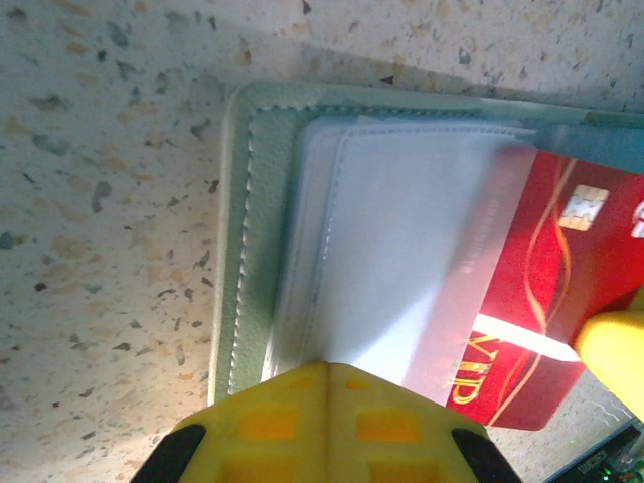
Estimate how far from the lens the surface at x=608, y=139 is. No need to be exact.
11 centimeters
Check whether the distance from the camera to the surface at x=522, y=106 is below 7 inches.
Yes
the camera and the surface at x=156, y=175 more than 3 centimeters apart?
Yes
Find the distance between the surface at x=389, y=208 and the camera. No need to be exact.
8 centimeters
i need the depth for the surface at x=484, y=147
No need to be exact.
9 centimeters
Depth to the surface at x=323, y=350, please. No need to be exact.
9 centimeters
